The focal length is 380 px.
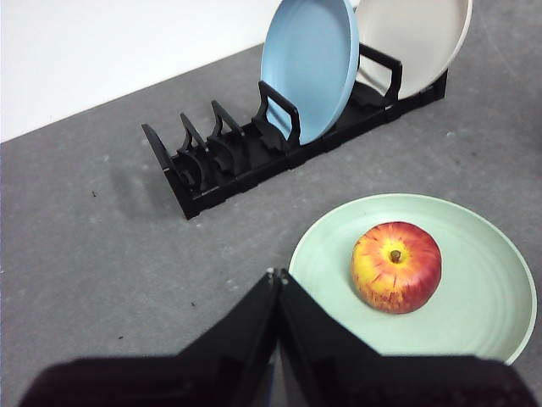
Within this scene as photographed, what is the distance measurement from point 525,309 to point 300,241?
0.638ft

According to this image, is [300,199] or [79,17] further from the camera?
[79,17]

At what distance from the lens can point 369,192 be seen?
1.468ft

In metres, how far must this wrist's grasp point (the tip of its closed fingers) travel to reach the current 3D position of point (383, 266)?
0.208

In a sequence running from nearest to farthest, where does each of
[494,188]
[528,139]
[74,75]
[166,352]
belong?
[166,352]
[494,188]
[528,139]
[74,75]

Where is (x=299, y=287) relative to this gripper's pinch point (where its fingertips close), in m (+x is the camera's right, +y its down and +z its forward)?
(0.007, -0.002, -0.018)

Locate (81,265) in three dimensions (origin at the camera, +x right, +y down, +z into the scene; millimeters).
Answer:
(-225, 71, 446)

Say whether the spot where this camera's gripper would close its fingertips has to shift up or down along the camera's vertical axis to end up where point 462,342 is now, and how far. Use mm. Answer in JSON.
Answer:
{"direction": "down", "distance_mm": 81}

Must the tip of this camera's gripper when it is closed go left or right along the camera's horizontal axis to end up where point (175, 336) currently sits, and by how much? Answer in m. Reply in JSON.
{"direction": "left", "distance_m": 0.095}

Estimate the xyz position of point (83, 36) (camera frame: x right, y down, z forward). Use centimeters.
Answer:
(-33.5, -28.9, 66.7)

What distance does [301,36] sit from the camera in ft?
1.688

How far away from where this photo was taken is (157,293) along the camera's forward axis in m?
0.399

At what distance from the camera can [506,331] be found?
0.973 ft

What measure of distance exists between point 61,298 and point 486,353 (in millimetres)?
410

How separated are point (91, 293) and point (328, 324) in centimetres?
39.2

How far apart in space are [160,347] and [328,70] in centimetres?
36.1

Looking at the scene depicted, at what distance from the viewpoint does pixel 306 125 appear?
0.495 metres

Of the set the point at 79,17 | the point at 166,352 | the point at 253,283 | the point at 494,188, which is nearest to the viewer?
the point at 166,352

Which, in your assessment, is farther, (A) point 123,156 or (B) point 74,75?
(B) point 74,75

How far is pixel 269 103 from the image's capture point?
55.3cm

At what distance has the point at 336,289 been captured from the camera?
35.7cm

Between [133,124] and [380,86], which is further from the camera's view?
[133,124]

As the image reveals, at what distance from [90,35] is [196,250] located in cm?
48.1

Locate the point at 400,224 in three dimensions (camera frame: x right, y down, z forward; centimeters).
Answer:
(11.1, 1.8, 34.6)

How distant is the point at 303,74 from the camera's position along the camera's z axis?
51.8 cm

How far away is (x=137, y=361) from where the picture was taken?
0.057 m

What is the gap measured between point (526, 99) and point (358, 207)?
30.1cm
